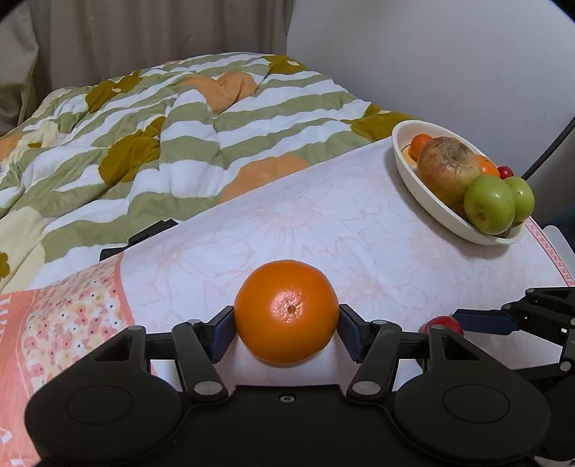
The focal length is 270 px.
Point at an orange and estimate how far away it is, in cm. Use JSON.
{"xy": [286, 307], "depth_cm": 12.5}
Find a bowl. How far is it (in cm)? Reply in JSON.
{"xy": [404, 132], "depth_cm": 28.3}
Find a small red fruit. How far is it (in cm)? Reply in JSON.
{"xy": [506, 171], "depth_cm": 25.3}
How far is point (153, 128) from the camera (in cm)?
53.0
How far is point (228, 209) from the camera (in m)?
0.24
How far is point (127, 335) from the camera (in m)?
0.09
